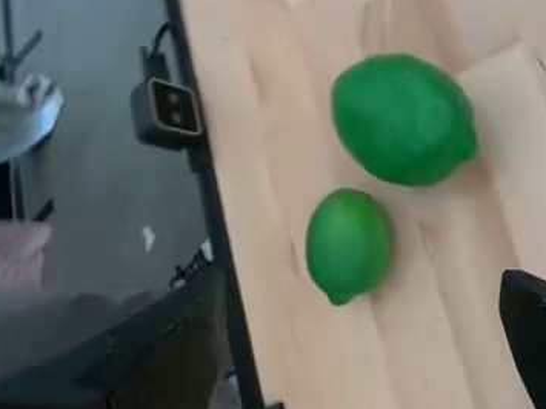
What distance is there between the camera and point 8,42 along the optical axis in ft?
8.316

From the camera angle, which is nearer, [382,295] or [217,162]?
[382,295]

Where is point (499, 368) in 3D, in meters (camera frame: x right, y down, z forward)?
(0.125, 0.090, 0.261)

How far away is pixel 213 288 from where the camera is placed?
0.095 m

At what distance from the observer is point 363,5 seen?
33.9 centimetres

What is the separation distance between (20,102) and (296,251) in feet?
7.325

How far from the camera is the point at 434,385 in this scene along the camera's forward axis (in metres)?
0.283

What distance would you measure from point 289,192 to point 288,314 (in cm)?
8.7

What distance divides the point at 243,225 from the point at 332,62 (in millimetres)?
138

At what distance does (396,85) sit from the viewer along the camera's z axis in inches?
10.08

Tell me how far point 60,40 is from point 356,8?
219.7cm

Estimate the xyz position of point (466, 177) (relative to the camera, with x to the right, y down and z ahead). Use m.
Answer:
(0.115, -0.016, 0.283)

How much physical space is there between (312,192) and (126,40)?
5.886ft

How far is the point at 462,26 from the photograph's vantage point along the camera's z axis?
0.294 meters

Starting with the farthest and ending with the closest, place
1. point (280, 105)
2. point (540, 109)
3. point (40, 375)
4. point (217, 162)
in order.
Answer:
1. point (217, 162)
2. point (280, 105)
3. point (540, 109)
4. point (40, 375)

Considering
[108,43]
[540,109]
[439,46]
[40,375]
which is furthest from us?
[108,43]

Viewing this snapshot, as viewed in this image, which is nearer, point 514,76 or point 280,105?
point 514,76

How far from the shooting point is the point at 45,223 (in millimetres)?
2140

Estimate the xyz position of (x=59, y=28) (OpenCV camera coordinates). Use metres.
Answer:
(-0.919, -0.765, 2.255)

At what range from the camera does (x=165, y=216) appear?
1691mm

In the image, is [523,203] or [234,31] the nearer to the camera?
[523,203]

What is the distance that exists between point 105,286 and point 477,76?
69.31 inches

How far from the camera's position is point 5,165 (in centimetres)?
226.5
